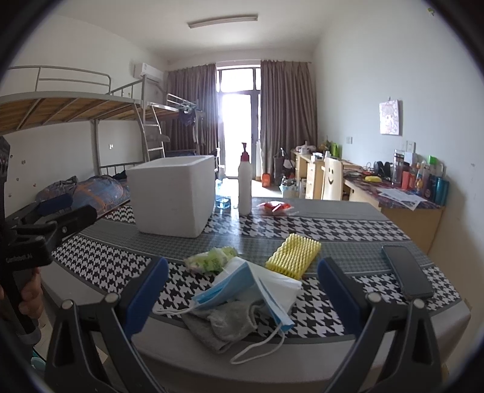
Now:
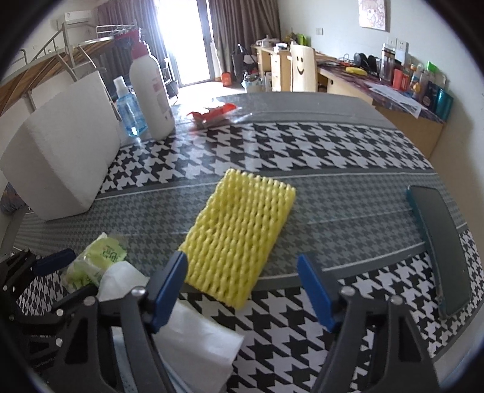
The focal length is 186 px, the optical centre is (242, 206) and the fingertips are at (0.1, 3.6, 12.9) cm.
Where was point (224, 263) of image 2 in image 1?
[291, 265]
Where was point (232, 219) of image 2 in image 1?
[294, 251]
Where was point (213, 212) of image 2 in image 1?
[285, 247]
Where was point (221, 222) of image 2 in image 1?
[289, 251]
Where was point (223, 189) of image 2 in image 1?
[289, 240]
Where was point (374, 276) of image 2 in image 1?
[358, 278]
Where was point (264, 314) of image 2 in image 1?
[307, 284]
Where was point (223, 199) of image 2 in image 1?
[290, 243]
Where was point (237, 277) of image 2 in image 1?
[297, 270]
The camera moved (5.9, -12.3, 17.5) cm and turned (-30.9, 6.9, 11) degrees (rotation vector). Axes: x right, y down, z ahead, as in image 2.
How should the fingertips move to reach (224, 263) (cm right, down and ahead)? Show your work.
Match in image 1: (291, 265)
Lens distortion: small
With the camera's turn undone = (291, 265) rotated by (30.9, -6.9, -11) degrees = (267, 154)
Shift in y = 154 - 263 = -109 px
Pixels from centre = 154 - 206 = -52 px
Depth = (focal length · move down - pixels from centre · move ahead) / shift = (186 · (-12.3) - (-52) · 17.5) / (-109) = (-2287.8 - (-910)) / (-109) = -1377.8 / (-109) = 12.6 cm
Right of the camera ≈ -1.3 cm
Down from the camera ≈ 4.1 cm
From the fingertips = (right, down, depth) - fingertips = (-1.3, 4.1, 12.6) - (0.1, 3.6, 12.9) = (-1.4, 0.5, -0.3) cm
Between the fingers? yes
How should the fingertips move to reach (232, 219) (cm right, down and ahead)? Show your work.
Match in image 1: (294, 251)
Lens distortion: small
With the camera's turn undone = (294, 251) rotated by (30.9, -6.9, -11) degrees = (269, 140)
Shift in y = 140 - 219 = -79 px
Pixels from centre = 140 - 206 = -66 px
Depth = (focal length · move down - pixels from centre · move ahead) / shift = (186 · (-12.3) - (-66) · 17.5) / (-79) = (-2287.8 - (-1155)) / (-79) = -1132.8 / (-79) = 14.3 cm
Right of the camera = (x - centre x) · depth / focal length = (232 - 242) · 14.3 / 186 = -0.8 cm
Down from the camera = (y - centre y) · depth / focal length = (219 - 206) · 14.3 / 186 = 1.0 cm
From the fingertips = (right, down, depth) - fingertips = (-0.8, 1.0, 14.3) - (0.1, 3.6, 12.9) = (-0.9, -2.6, 1.4) cm
Between the fingers? no
